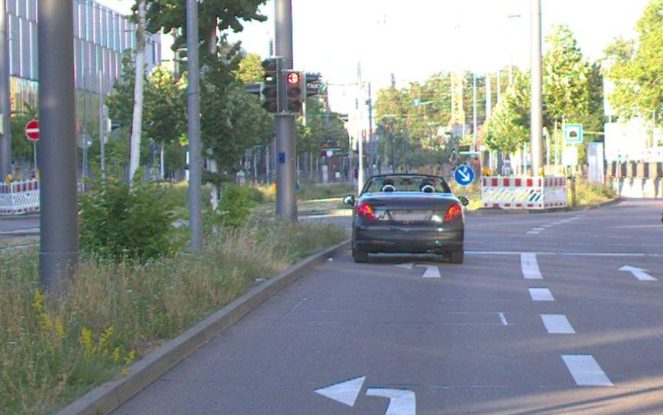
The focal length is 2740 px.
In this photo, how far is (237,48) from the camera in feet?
127

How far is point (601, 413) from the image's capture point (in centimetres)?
1703

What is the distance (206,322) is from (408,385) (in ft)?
14.4

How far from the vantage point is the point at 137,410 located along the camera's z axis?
16736 mm

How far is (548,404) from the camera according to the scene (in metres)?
17.8

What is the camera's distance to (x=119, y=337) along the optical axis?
811 inches

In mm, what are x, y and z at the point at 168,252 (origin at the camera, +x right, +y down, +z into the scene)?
(-1693, 457, 28417)

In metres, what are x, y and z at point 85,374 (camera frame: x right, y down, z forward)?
(-1.55, 1.04, 17.27)

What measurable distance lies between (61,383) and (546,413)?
119 inches

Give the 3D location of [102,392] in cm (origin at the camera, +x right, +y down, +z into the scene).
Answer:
(-139, 111, 1668)

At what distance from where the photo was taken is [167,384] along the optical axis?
60.7ft

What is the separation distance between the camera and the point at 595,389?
18825mm

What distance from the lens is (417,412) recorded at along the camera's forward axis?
55.7 feet

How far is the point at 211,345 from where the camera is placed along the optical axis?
21.4 metres

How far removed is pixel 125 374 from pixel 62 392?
1.45 metres
